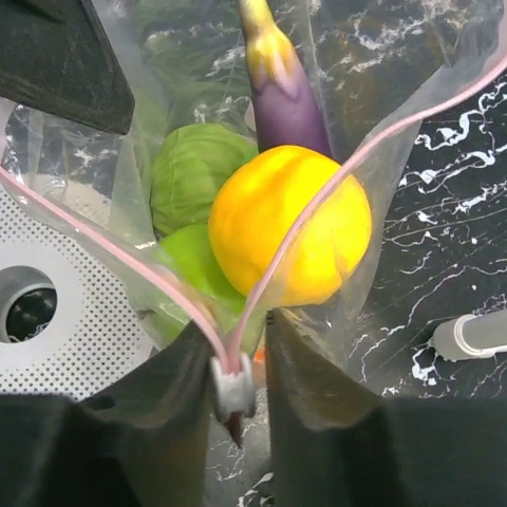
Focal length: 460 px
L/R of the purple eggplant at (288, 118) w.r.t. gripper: right
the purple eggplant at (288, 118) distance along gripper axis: 4 in
